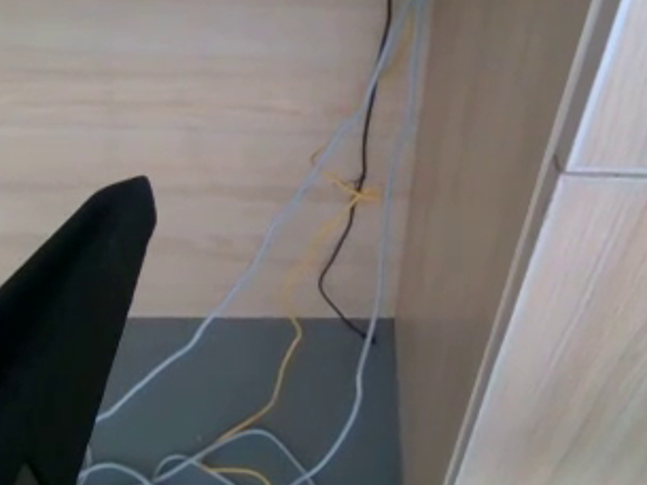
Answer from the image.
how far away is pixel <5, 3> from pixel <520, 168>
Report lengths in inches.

27.3 inches

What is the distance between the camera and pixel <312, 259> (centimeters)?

115.9 centimeters

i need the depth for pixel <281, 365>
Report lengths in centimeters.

120.4 centimeters

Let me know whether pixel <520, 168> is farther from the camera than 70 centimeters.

no

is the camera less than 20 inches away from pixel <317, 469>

no

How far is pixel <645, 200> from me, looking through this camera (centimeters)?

36.5 centimeters

